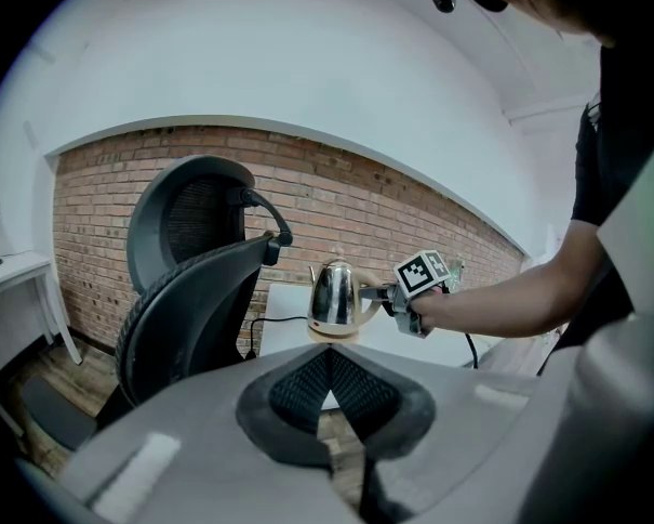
1. Relative to the camera, is the kettle at (332, 291) nearer than the spot at pixel (308, 115)? True or false?
True.
2. The spot at pixel (200, 174) or the spot at pixel (425, 247), farther from camera?
The spot at pixel (425, 247) is further.
3. Guess how far the spot at pixel (271, 293) is from the lens.
I'd say 25.9 in.
